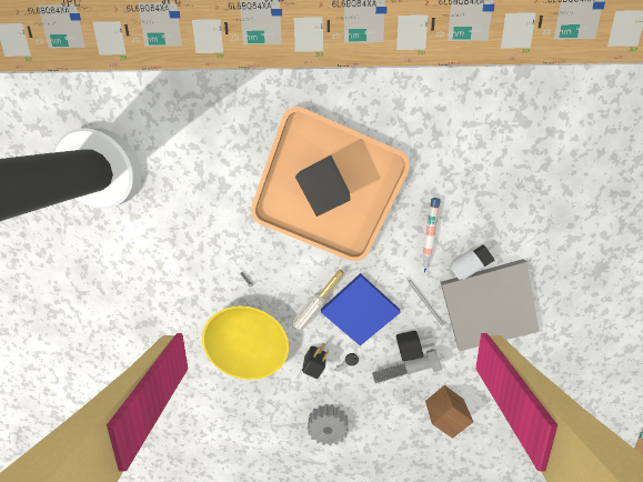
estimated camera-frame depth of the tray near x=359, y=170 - 372 millimetres
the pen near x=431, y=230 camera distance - 383 millimetres
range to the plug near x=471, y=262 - 384 millimetres
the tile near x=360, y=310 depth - 426 millimetres
